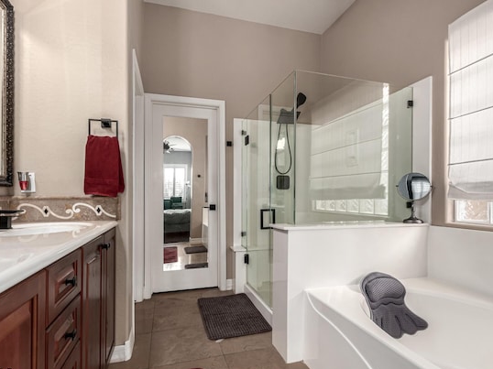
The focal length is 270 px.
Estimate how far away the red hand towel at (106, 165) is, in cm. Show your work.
Edges: (104, 136), (104, 196)
Real span ~ 36.5 cm
Span in the image = 196 - 136 = 60 px
Depth = focal length * real span / span in the image = 270 * 36.5 / 60 = 164.2 cm
